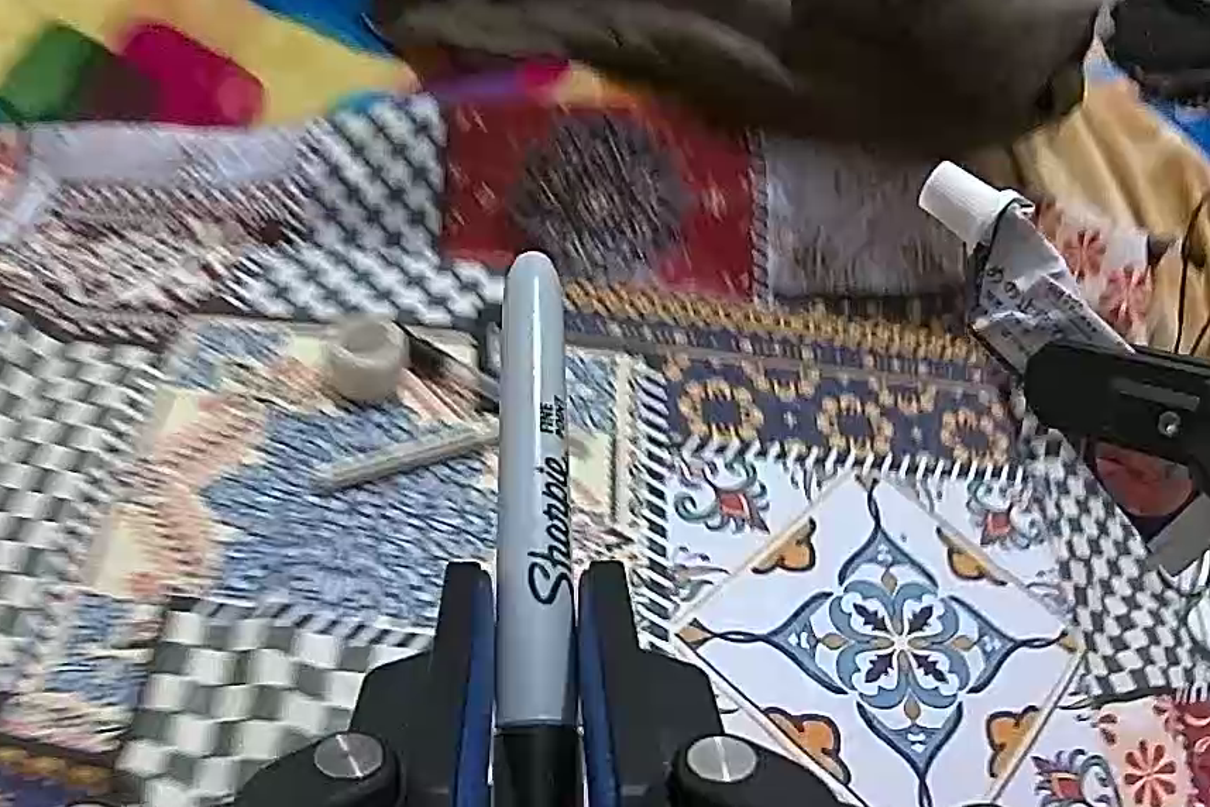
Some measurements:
Which way should the tape roll seen at (x=371, y=357) slide to get closer to the centre of the photo, left or right?
right
Moving the razor seen at (x=399, y=456) away from the photo's centre by pushing: which side is the pusher on, left or right?
right
